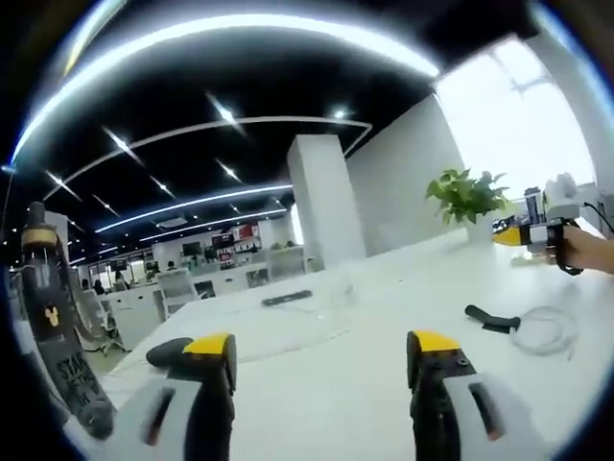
[request] Would pixel column 330, row 408 be more than 0.2m from the camera in this shot? (Y/N)
[reply] N
[request] Tell me if pixel column 413, row 293 is farther away than pixel column 473, row 132. (Y/N)
[reply] N
[request] Need the farther of pixel column 406, row 121 and pixel column 302, row 68 from the camera.
[reply] pixel column 406, row 121
[request] Estimate how far pixel column 302, row 68 lies from pixel column 413, row 293 in the physical scene. (Unit: m) Just the number.
[reply] 2.50
[request] how far away is pixel column 221, row 255 from the camera in this shot
(Unit: m) Just the number.
[reply] 4.45
[request] Quick check: how far is pixel column 473, row 132 from pixel column 330, row 408? (Unit: m) Just the number.
[reply] 2.61
[request] Find the distance between pixel column 159, row 184 and the camera. (Unit: m) Just the number.
[reply] 3.18
